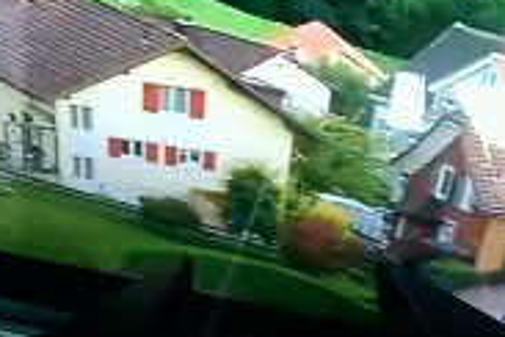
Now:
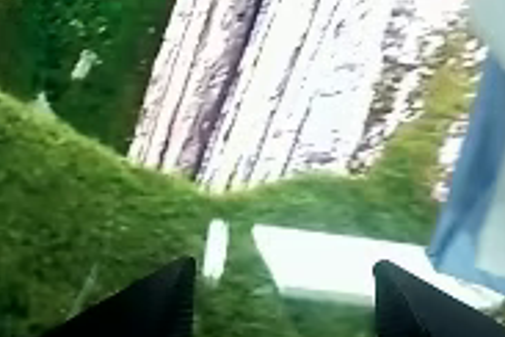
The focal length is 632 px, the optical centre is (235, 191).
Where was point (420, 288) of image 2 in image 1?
on the gripper
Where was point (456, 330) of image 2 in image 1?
on the gripper
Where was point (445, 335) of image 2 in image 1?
on the gripper
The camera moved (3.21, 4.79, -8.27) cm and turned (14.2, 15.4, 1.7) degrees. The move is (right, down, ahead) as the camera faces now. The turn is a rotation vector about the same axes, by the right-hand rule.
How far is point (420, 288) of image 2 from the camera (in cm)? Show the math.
Match in image 1: it moves with the camera, so can't triangulate
Depth ≈ 15.2 cm
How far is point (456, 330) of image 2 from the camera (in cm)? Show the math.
Match in image 1: it moves with the camera, so can't triangulate
Depth ≈ 13.2 cm
